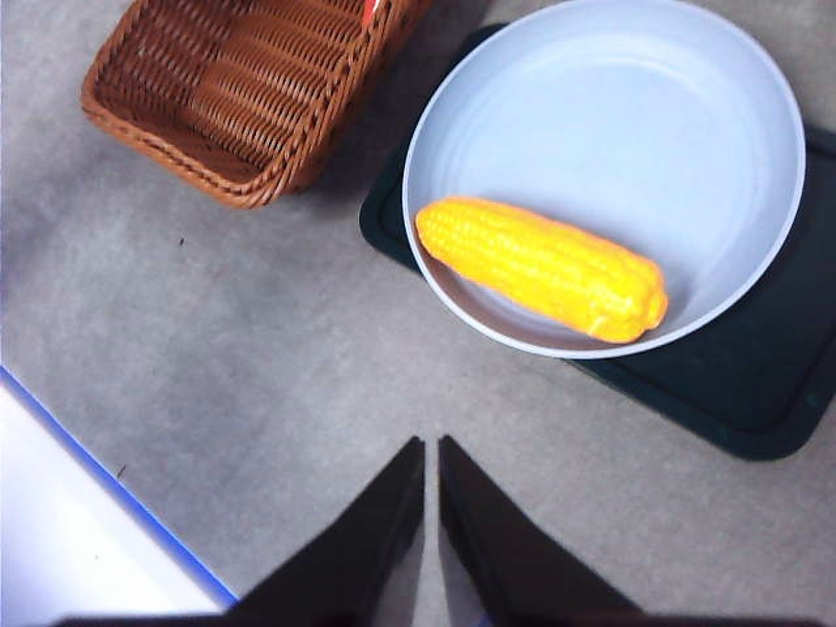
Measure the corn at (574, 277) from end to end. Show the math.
Physical span: about 13.5 cm
Edges: (419, 214), (664, 314)
Span in pixels = sqrt((664 - 419)^2 + (314 - 214)^2) = 265 px
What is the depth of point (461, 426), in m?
0.322
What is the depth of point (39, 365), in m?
0.430
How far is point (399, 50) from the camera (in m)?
0.390
